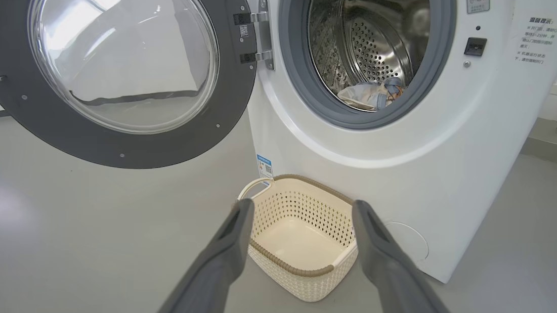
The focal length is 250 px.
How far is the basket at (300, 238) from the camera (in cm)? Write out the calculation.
True size ~ 28.4 cm
Opposite edges: (291, 174), (310, 301)
Apparent size = sqrt((310 - 291)**2 + (301 - 174)**2) = 128 px
Distance from the camera = focal length * true size / apparent size = 250 * 28.4 / 128 = 55.5 cm
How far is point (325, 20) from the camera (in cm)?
63.9
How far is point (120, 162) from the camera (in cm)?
47.9
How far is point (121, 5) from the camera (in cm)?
35.9
